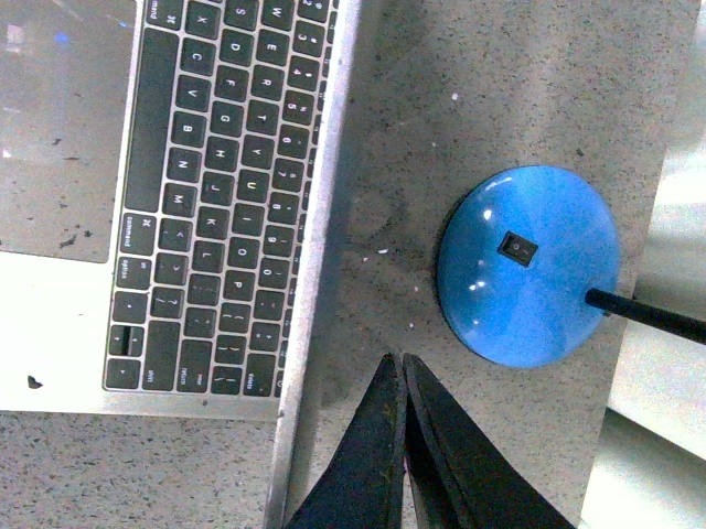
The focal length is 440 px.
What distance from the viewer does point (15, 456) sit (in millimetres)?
239

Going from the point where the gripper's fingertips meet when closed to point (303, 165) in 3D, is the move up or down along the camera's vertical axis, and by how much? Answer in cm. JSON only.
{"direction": "up", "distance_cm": 8.3}

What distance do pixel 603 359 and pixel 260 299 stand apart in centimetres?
26.8

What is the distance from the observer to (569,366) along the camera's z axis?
0.331 metres

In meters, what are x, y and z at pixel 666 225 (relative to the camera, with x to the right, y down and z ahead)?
(0.233, -0.033, 0.324)

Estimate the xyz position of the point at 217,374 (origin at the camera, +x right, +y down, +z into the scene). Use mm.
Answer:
(-79, 61, 255)

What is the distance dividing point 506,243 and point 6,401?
0.956 ft

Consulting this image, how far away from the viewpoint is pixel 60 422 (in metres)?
0.243

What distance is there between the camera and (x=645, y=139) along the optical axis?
0.323 m

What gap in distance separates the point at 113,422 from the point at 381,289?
17.6 cm

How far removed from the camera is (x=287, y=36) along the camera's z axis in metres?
0.242

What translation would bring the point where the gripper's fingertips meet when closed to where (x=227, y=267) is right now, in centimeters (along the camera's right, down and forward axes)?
(-7.9, -2.4, 14.9)

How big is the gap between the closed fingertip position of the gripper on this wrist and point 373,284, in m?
0.180

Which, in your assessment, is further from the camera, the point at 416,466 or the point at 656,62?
the point at 656,62

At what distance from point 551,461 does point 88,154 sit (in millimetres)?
374

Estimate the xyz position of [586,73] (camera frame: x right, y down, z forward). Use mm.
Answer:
(162, -137, 302)

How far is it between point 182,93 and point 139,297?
11.2 cm

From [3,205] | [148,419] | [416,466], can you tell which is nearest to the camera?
[416,466]

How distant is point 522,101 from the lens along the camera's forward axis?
292mm

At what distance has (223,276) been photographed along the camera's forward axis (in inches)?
9.81

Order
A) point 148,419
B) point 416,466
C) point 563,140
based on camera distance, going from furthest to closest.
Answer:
point 563,140, point 148,419, point 416,466

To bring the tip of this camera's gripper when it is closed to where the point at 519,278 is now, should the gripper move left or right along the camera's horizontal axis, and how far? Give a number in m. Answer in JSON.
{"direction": "right", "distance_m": 0.098}

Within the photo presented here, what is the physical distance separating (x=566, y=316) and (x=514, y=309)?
1.56 inches

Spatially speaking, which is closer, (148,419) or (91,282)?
(91,282)

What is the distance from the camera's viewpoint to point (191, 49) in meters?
0.230

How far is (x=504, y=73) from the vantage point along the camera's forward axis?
28.6 centimetres
